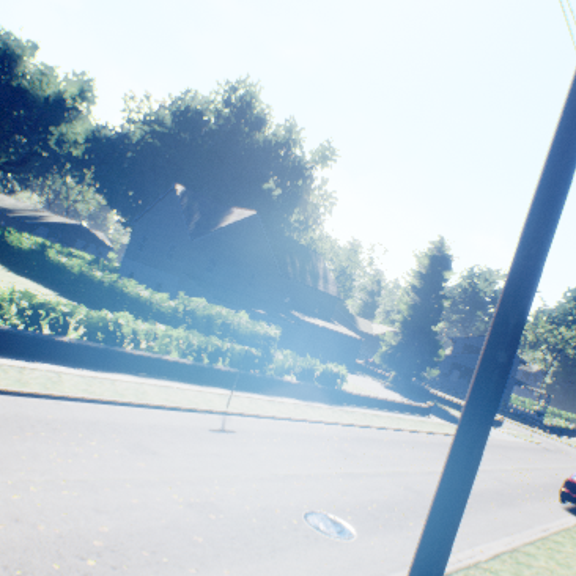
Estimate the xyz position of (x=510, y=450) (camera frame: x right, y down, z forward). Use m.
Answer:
(14.30, 10.44, 31.16)

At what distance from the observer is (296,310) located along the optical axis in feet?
161

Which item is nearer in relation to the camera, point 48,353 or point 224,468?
point 224,468

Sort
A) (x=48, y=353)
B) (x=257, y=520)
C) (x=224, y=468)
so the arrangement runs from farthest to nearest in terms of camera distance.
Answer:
(x=48, y=353), (x=224, y=468), (x=257, y=520)

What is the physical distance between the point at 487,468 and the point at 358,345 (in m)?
29.8

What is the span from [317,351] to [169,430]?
35.4 meters

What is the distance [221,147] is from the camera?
59695mm

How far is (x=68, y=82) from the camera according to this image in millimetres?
68723

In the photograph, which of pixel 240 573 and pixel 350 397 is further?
pixel 350 397

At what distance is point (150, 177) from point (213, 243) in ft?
62.5

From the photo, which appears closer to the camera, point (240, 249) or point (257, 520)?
point (257, 520)

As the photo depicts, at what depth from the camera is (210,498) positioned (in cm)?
990

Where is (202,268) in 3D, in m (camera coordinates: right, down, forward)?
(-7.17, -1.62, 43.39)

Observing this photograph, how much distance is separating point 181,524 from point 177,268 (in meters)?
35.6

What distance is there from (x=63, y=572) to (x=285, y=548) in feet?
12.5

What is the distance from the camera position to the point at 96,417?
41.0ft

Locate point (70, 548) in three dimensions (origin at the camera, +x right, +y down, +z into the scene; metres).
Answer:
(-2.92, 3.52, 6.91)

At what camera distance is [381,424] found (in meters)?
24.5

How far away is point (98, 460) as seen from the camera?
10.0 meters

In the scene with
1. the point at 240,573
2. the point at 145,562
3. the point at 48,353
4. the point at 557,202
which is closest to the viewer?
the point at 557,202

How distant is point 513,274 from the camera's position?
10.7ft

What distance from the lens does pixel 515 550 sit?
40.3 ft

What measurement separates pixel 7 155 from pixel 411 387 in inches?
2491
